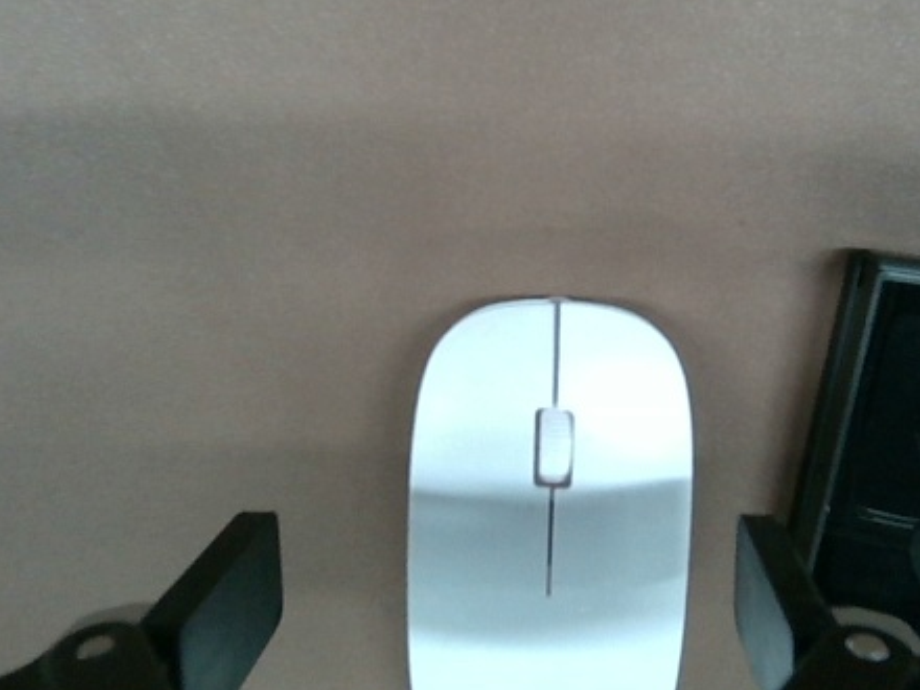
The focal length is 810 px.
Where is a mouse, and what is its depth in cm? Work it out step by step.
Pixel: (548, 463)
Opposite edges: (408, 523), (688, 523)
Size in pixels = 688 - 408 = 280 px
Actual size ≈ 5.5 cm
Distance from the camera = focal length · actual size / size in pixels = 810 · 5.5 / 280 = 15.9 cm
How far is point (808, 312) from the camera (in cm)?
17.5
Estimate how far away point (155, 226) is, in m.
0.169
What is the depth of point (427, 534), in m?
0.160
